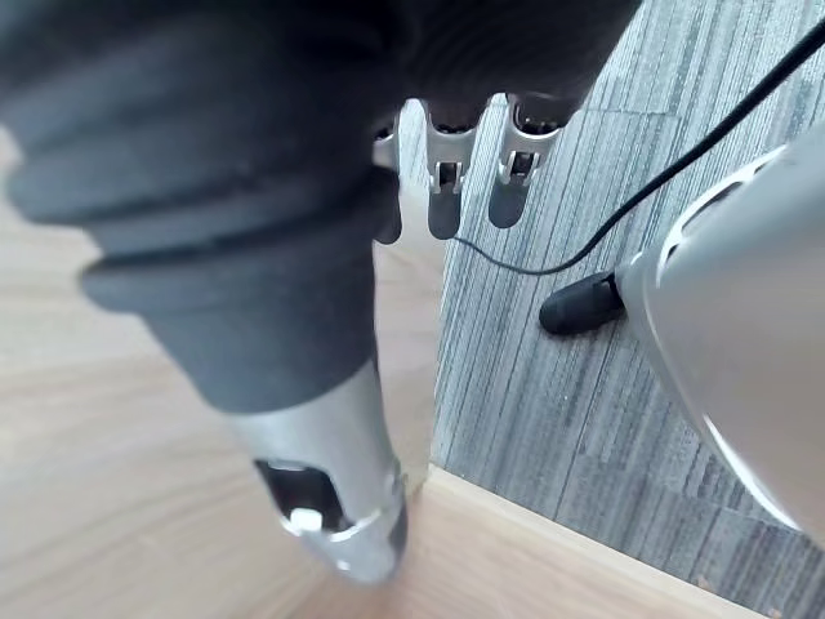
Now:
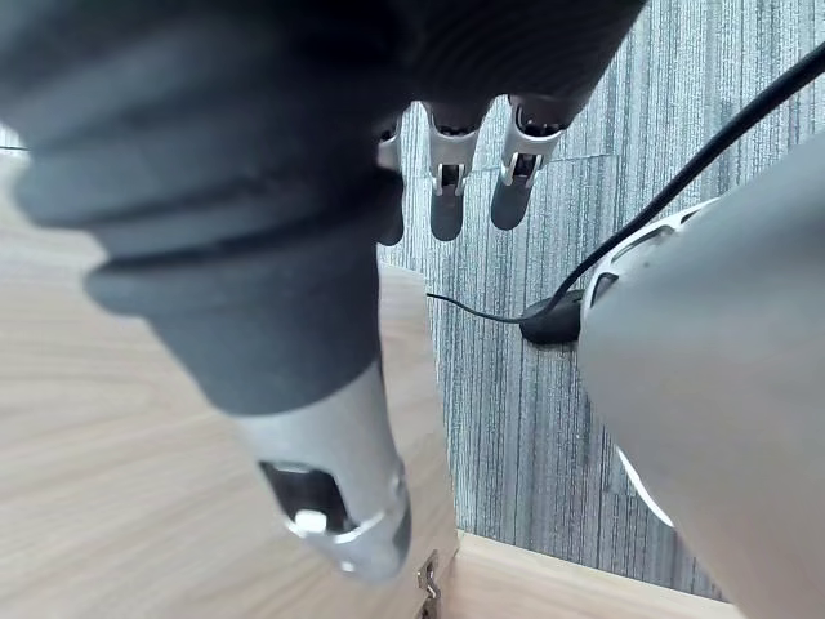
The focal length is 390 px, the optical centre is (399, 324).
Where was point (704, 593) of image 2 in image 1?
[650, 562]
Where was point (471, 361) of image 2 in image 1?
[476, 307]
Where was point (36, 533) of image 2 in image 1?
[26, 340]
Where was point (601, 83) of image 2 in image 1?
[682, 33]
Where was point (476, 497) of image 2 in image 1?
[453, 436]
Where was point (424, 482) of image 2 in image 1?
[409, 411]
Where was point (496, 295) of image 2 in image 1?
[517, 245]
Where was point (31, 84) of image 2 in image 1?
on the gripper
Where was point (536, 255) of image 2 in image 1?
[569, 210]
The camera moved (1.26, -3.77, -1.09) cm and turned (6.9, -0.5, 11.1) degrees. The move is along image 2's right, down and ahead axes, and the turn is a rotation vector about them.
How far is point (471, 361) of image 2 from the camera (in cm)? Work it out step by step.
Match in image 1: (476, 307)
Lens distortion: small
Corrected for the turn = (476, 307) rotated by (-6.9, 0.5, -11.1) degrees = (479, 339)
Shift in y = 339 - 361 = -22 px
Pixels from centre = 339 - 324 = 15 px
Depth = (focal length * move down - pixels from centre * move ahead) / shift = (390 * (-3.77) - 15 * (-1.09)) / (-22) = (-1470.3 - (-16.35)) / (-22) = -1453.95 / (-22) = 66.1 cm
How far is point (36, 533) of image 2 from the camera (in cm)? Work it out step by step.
Match in image 1: (26, 340)
Lens distortion: small
Corrected for the turn = (26, 340) rotated by (-6.9, 0.5, -11.1) degrees = (39, 460)
Shift in y = 460 - 533 = -73 px
Pixels from centre = 460 - 324 = 136 px
Depth = (focal length * move down - pixels from centre * move ahead) / shift = (390 * (-3.77) - 136 * (-1.09)) / (-73) = (-1470.3 - (-148.24)) / (-73) = -1322.06 / (-73) = 18.1 cm
